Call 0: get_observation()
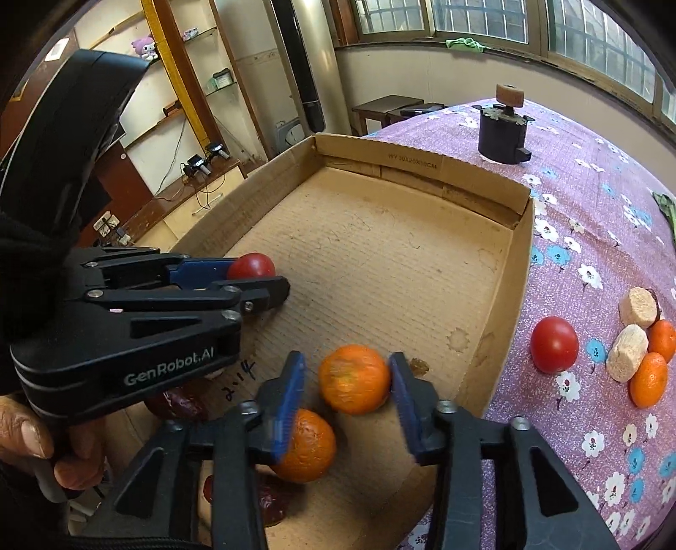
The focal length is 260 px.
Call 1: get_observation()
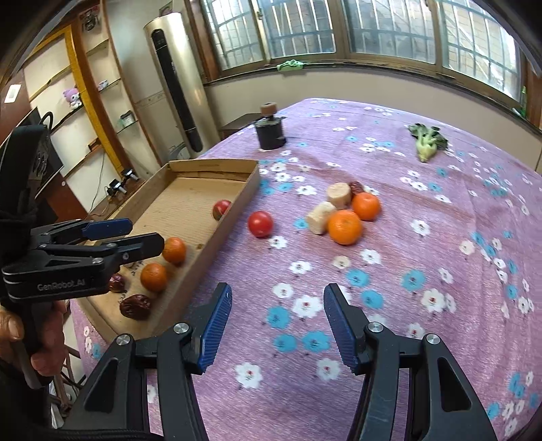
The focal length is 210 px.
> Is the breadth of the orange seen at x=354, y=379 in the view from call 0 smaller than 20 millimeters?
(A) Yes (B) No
B
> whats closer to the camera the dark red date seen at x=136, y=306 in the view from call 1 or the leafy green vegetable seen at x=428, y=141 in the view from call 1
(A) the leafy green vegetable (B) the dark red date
B
